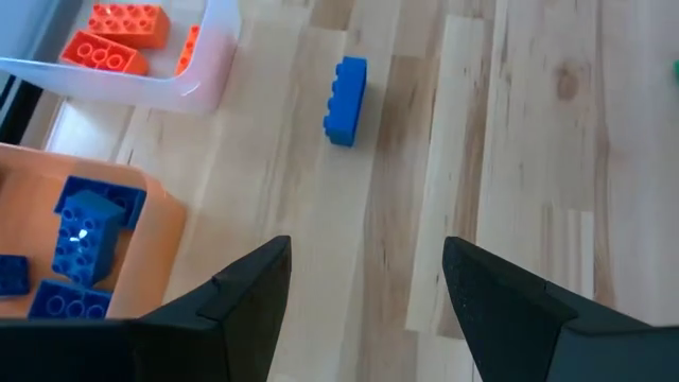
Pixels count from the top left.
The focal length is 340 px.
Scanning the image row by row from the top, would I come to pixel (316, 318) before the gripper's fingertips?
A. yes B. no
B. no
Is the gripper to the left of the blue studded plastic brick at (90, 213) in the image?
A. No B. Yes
A. No
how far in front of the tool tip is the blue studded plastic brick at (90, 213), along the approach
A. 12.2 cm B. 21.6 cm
A. 12.2 cm
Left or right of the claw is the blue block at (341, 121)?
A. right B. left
B. left
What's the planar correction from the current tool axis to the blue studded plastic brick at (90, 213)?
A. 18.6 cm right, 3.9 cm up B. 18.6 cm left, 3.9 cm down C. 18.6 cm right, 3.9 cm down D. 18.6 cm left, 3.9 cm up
B. 18.6 cm left, 3.9 cm down
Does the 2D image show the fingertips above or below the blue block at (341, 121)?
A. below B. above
A. below
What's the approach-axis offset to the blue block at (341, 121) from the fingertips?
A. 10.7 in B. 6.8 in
B. 6.8 in
